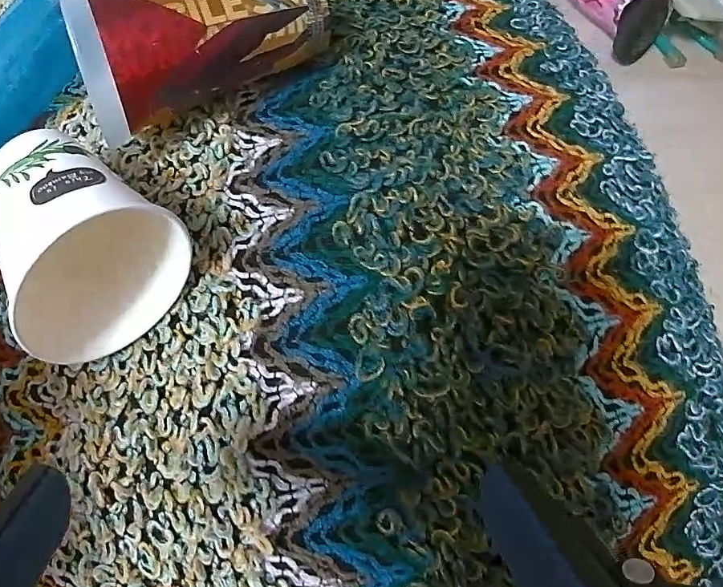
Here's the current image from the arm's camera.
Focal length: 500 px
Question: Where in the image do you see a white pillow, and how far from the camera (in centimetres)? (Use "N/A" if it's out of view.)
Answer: N/A

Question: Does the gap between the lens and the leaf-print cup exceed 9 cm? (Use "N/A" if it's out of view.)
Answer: yep

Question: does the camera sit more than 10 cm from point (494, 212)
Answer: yep

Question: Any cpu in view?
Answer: nope

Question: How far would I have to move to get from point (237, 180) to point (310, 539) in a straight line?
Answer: approx. 15.3 cm

